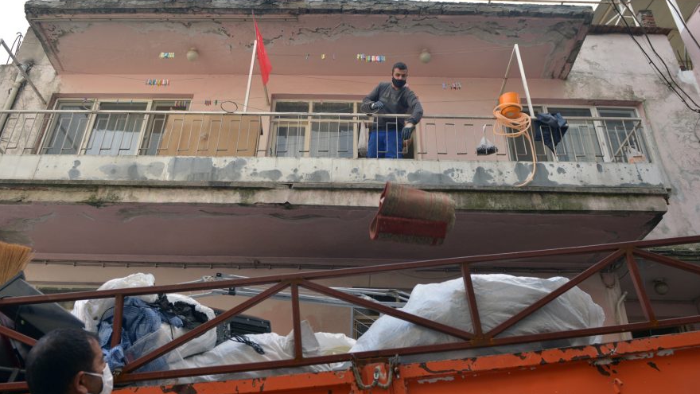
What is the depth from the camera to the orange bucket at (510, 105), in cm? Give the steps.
Opposite edges: (510, 91), (510, 119)
Real size across the line of sight ≈ 35.4 cm
Size in pixels = 119 − 91 = 28 px
Focal length ≈ 500 px
Depth = focal length × real size ÷ size in pixels = 500 × 35.4 ÷ 28 = 632.1 cm
